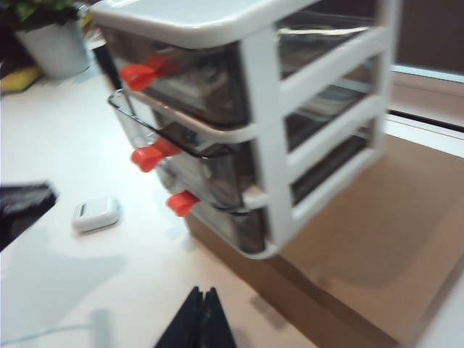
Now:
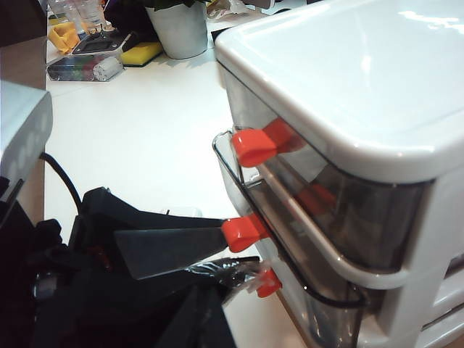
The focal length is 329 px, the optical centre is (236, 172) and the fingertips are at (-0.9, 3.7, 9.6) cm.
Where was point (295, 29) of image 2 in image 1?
out of view
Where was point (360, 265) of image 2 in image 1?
[225, 127]
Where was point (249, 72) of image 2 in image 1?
[121, 19]
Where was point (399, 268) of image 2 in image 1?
[249, 122]
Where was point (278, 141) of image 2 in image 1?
[156, 65]
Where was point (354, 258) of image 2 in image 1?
[220, 123]
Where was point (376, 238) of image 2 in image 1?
[226, 95]
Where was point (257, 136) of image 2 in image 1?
[140, 68]
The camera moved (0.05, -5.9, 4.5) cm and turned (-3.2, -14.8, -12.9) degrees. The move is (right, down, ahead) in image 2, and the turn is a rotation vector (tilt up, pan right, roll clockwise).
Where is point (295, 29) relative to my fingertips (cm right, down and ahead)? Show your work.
Match in image 1: out of view, so can't triangulate
Depth: about 15.9 cm
Right of the camera = (x - centre x) * depth / focal length = (295 - 236) * 15.9 / 329 = 2.9 cm
Down from the camera = (y - centre y) * depth / focal length = (29 - 172) * 15.9 / 329 = -6.9 cm
Offset = (right, down, depth) - fingertips = (2.9, -6.9, 15.9) - (-0.9, 3.7, 9.6) = (3.8, -10.6, 6.3) cm
Between the fingers? no
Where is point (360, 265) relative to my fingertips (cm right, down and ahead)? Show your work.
Match in image 1: (225, 127)
Lens distortion: small
With the camera's turn undone = (225, 127) rotated by (3.2, 14.8, 12.9) degrees = (324, 115)
Shift in y = 115 - 265 = -150 px
Pixels from centre = 115 - 172 = -57 px
Depth = (focal length * move down - pixels from centre * move ahead) / shift = (329 * (-5.9) - (-57) * 4.5) / (-150) = (-1941.1 - (-256.5)) / (-150) = -1684.6 / (-150) = 11.2 cm
Right of the camera = (x - centre x) * depth / focal length = (360 - 236) * 11.2 / 329 = 4.2 cm
Down from the camera = (y - centre y) * depth / focal length = (265 - 172) * 11.2 / 329 = 3.2 cm
Offset = (right, down, depth) - fingertips = (4.2, 3.2, 11.2) - (-0.9, 3.7, 9.6) = (5.1, -0.5, 1.6) cm
Between the fingers? no
